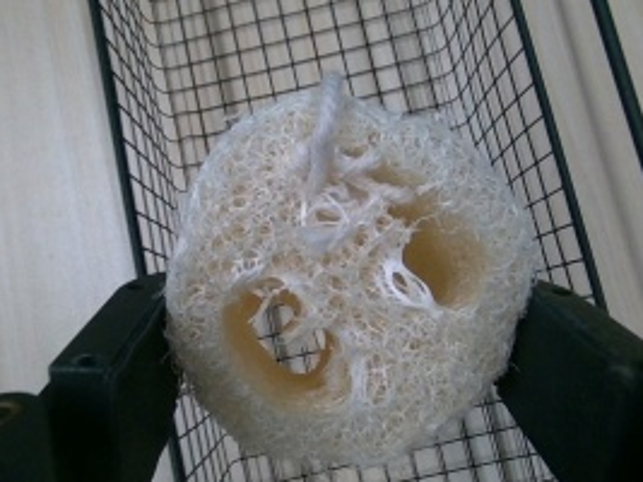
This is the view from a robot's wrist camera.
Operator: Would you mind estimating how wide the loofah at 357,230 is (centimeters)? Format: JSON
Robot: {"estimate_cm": 4.9}
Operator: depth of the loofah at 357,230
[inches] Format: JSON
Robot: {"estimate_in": 2.7}
